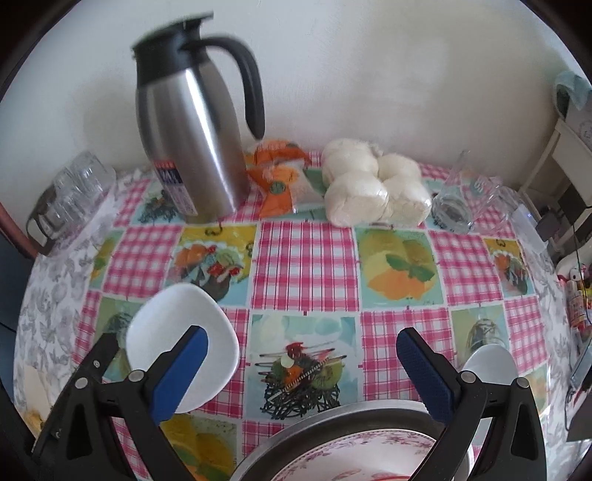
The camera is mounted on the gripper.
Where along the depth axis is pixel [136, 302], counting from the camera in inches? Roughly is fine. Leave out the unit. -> 10
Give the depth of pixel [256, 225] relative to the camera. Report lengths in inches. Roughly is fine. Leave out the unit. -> 12
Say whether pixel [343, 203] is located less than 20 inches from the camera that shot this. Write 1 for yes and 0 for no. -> 1
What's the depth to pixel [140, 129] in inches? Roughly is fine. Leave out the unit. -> 7
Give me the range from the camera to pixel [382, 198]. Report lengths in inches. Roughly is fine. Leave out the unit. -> 10
